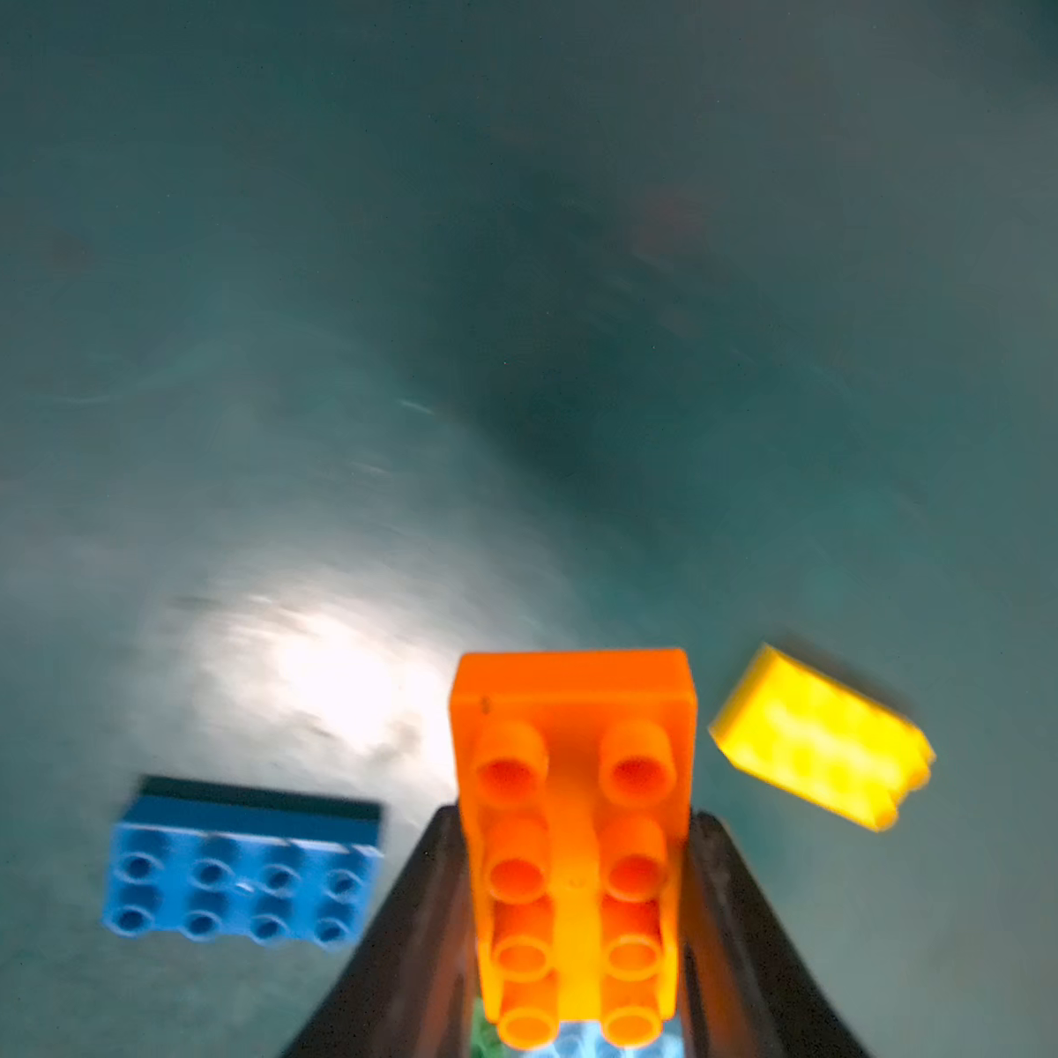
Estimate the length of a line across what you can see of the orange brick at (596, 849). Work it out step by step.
Actual span ≈ 2.9 cm
Edge pixels: (468, 852), (682, 847)
Apparent span = √((682 - 468)² + (852 - 847)²) = 214 px
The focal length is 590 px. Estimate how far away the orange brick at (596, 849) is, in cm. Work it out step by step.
Distance from the camera = focal length · actual span / apparent span = 590 · 2.9 / 214 = 8.0 cm
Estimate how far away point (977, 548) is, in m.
0.18
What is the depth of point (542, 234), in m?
0.13
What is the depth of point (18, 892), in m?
0.16
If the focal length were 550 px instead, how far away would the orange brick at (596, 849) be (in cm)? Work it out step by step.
Distance from the camera = focal length · actual span / apparent span = 550 · 2.9 / 214 = 7.5 cm
